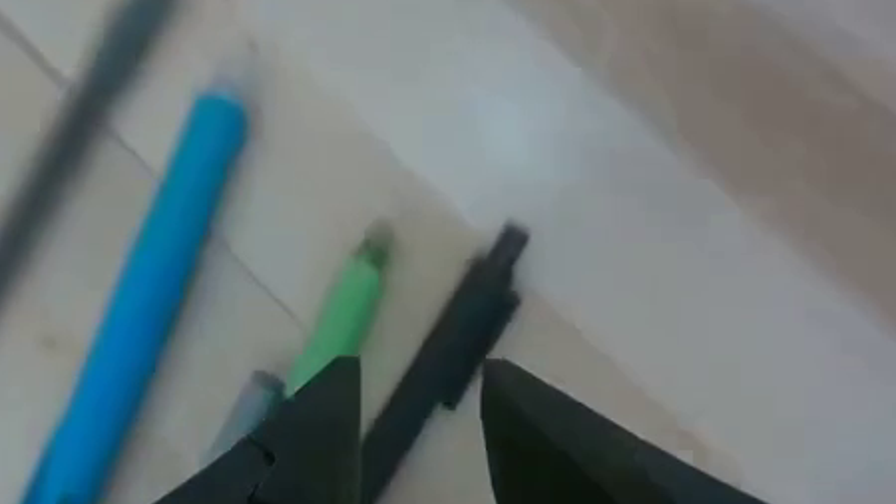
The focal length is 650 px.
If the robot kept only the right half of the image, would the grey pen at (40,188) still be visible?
no
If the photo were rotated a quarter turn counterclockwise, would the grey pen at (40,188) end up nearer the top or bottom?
bottom
